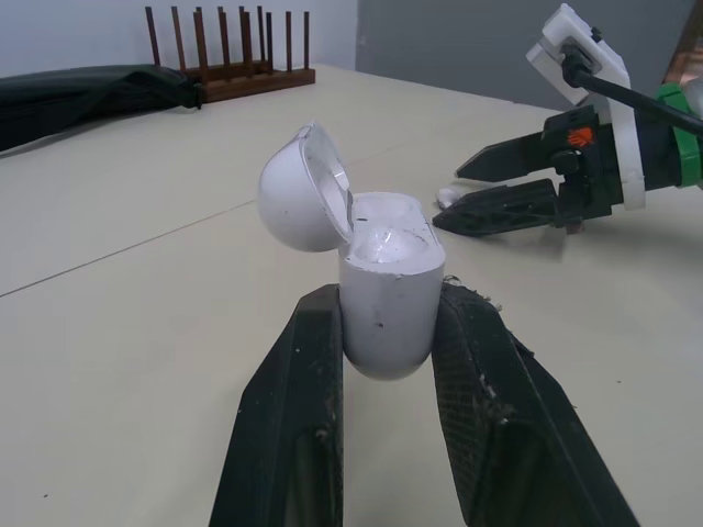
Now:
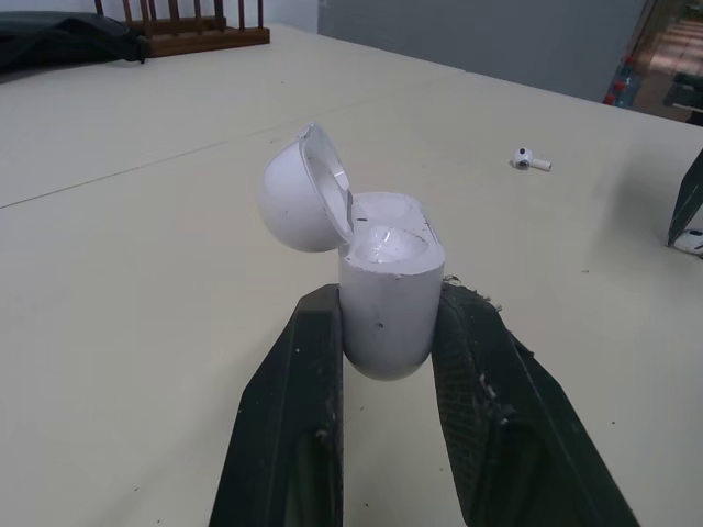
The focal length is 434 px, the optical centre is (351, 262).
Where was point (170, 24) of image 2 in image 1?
[223, 70]
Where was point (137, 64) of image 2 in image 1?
[195, 110]
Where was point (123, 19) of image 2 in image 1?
[178, 68]
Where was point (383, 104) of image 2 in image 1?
[436, 140]
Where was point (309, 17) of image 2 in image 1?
[347, 54]
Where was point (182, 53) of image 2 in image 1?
[234, 96]
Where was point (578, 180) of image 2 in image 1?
[652, 212]
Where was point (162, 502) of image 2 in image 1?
out of view
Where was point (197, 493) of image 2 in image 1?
out of view
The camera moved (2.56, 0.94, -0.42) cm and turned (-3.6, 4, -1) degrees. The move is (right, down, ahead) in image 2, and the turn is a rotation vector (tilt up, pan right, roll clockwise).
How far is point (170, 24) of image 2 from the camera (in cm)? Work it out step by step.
Same point in image 1: (223, 70)
Lens distortion: small
With the camera's turn undone = (223, 70) rotated by (3.6, -4, 1) degrees = (189, 29)
Parallax in x = 189 − 170 = 19 px
Pixels from centre = 189 − 351 = -162 px
Depth = (focal length × move right − pixels from centre × move ahead) / parallax = (434 × 2.56 − (-162) × (-0.42)) / 19 = (1111.04 − 68.04) / 19 = 1043 / 19 = 54.9 cm
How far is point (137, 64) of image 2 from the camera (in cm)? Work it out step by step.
Same point in image 1: (195, 110)
Lens distortion: small
With the camera's turn undone = (195, 110) rotated by (3.6, -4, 1) degrees = (158, 71)
Parallax in x = 158 − 137 = 21 px
Pixels from centre = 158 − 351 = -193 px
Depth = (focal length × move right − pixels from centre × move ahead) / parallax = (434 × 2.56 − (-193) × (-0.42)) / 21 = (1111.04 − 81.06) / 21 = 1029.98 / 21 = 49.0 cm
